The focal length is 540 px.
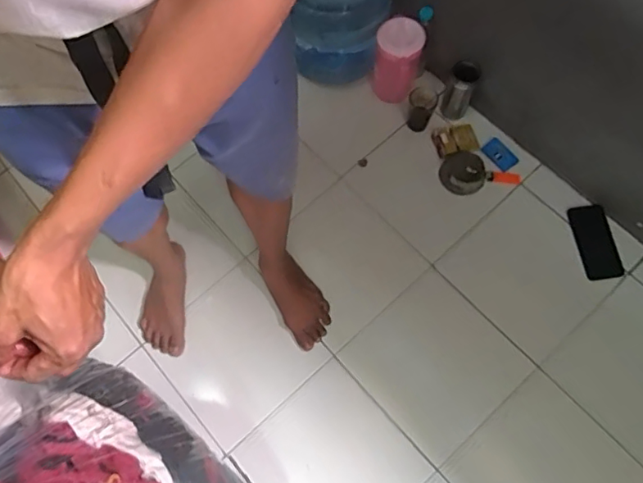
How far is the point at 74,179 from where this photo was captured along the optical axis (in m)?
0.343

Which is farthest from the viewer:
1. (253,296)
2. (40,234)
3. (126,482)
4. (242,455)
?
(253,296)

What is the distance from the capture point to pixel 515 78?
44.86 inches

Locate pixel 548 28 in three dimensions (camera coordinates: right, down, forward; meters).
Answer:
(0.417, -0.393, 1.015)

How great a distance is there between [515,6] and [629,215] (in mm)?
488

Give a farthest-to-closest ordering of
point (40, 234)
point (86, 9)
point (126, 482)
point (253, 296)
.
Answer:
point (253, 296) > point (126, 482) > point (40, 234) > point (86, 9)

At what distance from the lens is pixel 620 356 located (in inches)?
43.12

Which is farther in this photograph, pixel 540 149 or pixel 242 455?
pixel 540 149

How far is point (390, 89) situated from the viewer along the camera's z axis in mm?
1235

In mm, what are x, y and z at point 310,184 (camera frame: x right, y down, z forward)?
(-26, -135, 1270)

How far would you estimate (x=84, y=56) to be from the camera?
1.282 feet

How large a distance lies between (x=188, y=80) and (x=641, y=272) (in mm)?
1115

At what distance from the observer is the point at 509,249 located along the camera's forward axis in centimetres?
118.1

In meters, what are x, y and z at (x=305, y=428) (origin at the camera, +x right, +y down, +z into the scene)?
(-0.032, 0.367, 1.065)

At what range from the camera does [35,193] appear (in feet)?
4.017

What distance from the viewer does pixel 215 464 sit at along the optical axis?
2.384ft

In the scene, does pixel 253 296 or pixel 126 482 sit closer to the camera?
pixel 126 482

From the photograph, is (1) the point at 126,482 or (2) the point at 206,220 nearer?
(1) the point at 126,482

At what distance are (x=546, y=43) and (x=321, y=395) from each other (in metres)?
0.803

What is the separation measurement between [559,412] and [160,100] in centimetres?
102.7

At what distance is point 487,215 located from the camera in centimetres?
120.6

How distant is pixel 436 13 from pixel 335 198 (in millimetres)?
460

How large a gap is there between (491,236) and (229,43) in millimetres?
982
